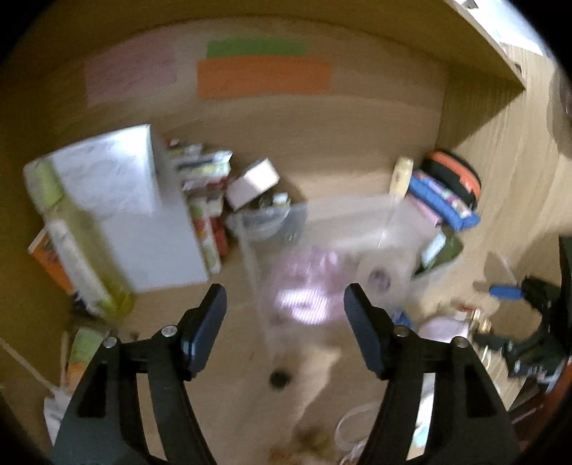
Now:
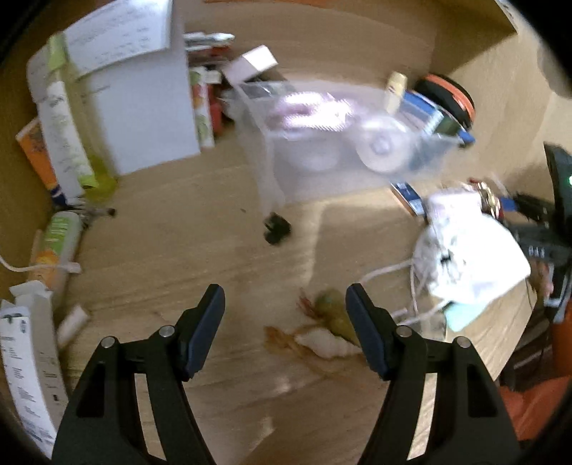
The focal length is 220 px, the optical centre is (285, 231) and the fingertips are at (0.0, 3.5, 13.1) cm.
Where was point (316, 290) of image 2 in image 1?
[310, 425]
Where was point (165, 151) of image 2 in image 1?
[175, 276]
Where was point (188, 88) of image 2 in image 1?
[189, 225]
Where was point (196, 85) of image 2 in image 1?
[198, 219]
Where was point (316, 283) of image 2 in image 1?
[311, 420]
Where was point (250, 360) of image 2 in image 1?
out of view
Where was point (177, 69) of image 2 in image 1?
[176, 213]
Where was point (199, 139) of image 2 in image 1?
[207, 268]
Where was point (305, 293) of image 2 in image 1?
[302, 428]
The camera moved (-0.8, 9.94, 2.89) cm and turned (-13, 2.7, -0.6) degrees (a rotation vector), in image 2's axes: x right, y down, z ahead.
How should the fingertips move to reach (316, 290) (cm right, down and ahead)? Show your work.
In image 1: (310, 425)
Lens distortion: too large to triangulate
Depth by eye ≈ 15.0 cm
Right of the camera ≈ 2.1 cm
Down from the camera ≈ 4.2 cm
Offset = (right, down, depth) − fingertips = (2.1, 4.2, 15.0) − (0.0, 3.5, 13.1) = (2.1, 0.7, 1.9) cm
Would closing now pinch that exact spot? no
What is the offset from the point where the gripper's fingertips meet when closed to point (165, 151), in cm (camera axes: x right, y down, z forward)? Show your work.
In image 1: (175, 276)
Lens distortion: too large to triangulate
Depth by eye ≈ 23.2 cm
Right of the camera ≈ -15.0 cm
Down from the camera ≈ -9.9 cm
Offset = (right, down, depth) − fingertips = (-15.0, -9.9, 23.2) − (0.0, 3.5, 13.1) = (-15.0, -13.4, 10.1) cm
Would closing now pinch that exact spot? no
